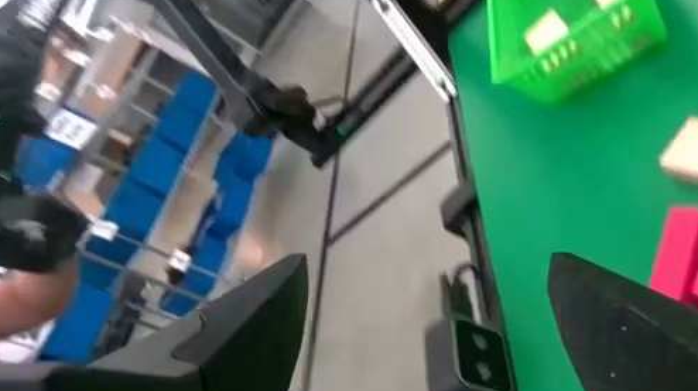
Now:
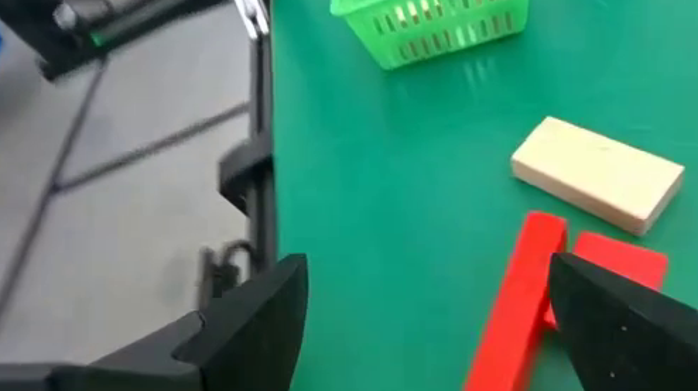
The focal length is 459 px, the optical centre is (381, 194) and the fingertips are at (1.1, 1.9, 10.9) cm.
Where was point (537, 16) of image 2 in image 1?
[680, 18]
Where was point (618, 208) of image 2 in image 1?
out of view
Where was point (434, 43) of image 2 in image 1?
[585, 72]
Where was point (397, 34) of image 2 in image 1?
[551, 77]
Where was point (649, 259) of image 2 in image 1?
out of view
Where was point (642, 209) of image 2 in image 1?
out of view
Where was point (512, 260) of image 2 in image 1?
[660, 250]
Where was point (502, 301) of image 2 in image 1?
[652, 282]
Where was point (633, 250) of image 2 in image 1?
out of view
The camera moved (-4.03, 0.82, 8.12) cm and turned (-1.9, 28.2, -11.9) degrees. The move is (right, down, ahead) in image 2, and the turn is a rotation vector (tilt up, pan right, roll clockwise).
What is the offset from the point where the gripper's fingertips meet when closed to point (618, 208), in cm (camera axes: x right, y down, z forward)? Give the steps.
In image 1: out of view, so can't triangulate
Depth ≈ 17.7 cm
Right of the camera = (x - centre x) * depth / focal length = (618 - 381) * 17.7 / 459 = 9.1 cm
Down from the camera = (y - centre y) * depth / focal length = (208 - 194) * 17.7 / 459 = 0.5 cm
Offset = (right, down, depth) - fingertips = (9.1, 0.5, 17.7) - (1.1, 1.9, 10.9) = (8.0, -1.4, 6.8) cm
Between the fingers? no
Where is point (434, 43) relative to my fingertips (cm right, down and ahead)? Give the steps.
In image 1: (585, 72)
Lens distortion: small
With the camera's turn undone = (585, 72) rotated by (1.9, -28.2, 11.9) degrees = (369, 86)
Parallax in x = 369 - 434 = -65 px
Pixels from centre = 369 - 381 = -12 px
Depth = (focal length * move right - pixels from centre * move ahead) / parallax = (459 * (-4.03) - (-12) * 8.12) / (-65) = (-1849.77 - (-97.44)) / (-65) = -1752.33 / (-65) = 27.0 cm
Right of the camera = (x - centre x) * depth / focal length = (434 - 381) * 27.0 / 459 = 3.1 cm
Down from the camera = (y - centre y) * depth / focal length = (43 - 194) * 27.0 / 459 = -8.9 cm
Offset = (right, down, depth) - fingertips = (3.1, -8.9, 27.0) - (1.1, 1.9, 10.9) = (2.0, -10.8, 16.1) cm
Between the fingers? no
